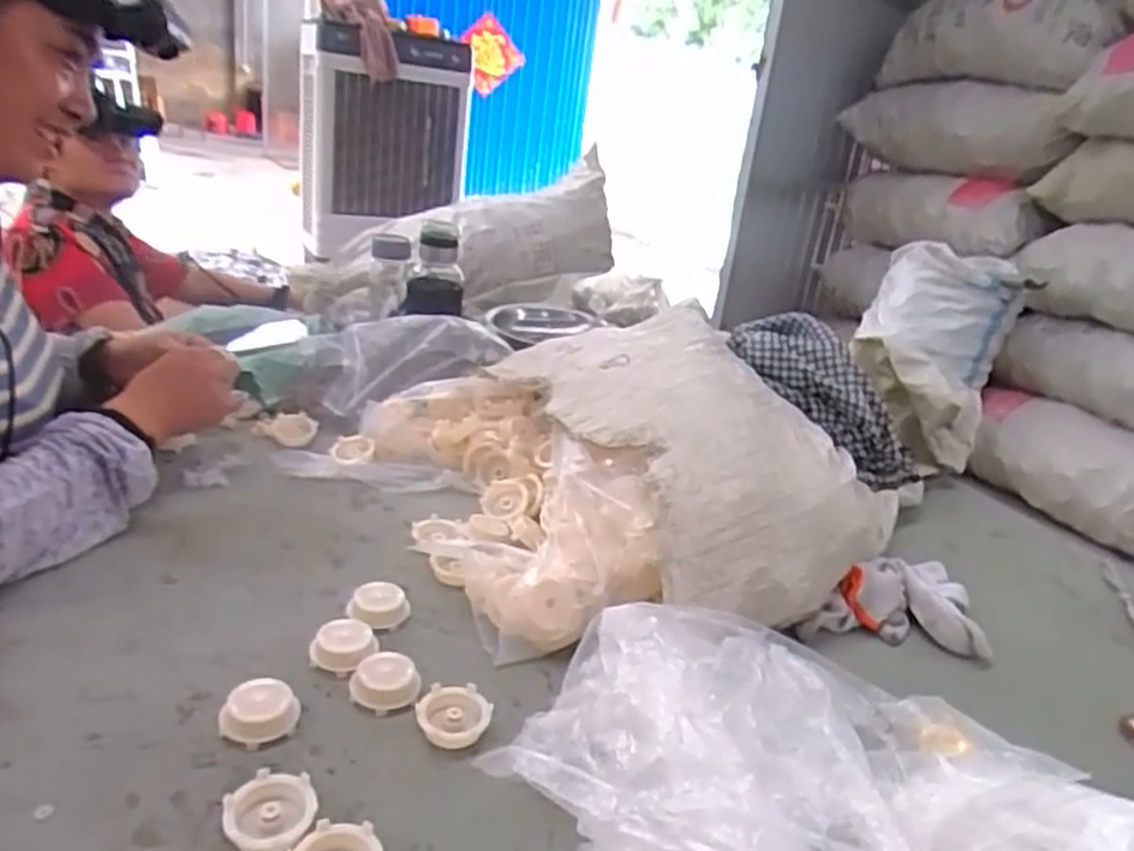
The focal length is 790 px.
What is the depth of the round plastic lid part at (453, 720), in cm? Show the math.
Endpoints: (414, 712), (493, 712)
Physical size ≈ 6.0 cm
Size in the image = 493 − 414 = 79 px
Depth = focal length × physical size ÷ size in the image = 790 × 6.0 ÷ 79 = 60.0 cm
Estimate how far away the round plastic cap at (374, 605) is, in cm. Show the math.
Endpoints: (346, 606), (410, 606)
Physical size ≈ 5.7 cm
Size in the image = 410 − 346 = 64 px
Depth = focal length × physical size ÷ size in the image = 790 × 5.7 ÷ 64 = 70.4 cm
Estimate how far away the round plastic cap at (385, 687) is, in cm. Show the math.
Endpoints: (348, 683), (421, 683)
Physical size ≈ 5.7 cm
Size in the image = 421 − 348 = 73 px
Depth = focal length × physical size ÷ size in the image = 790 × 5.7 ÷ 73 = 61.7 cm
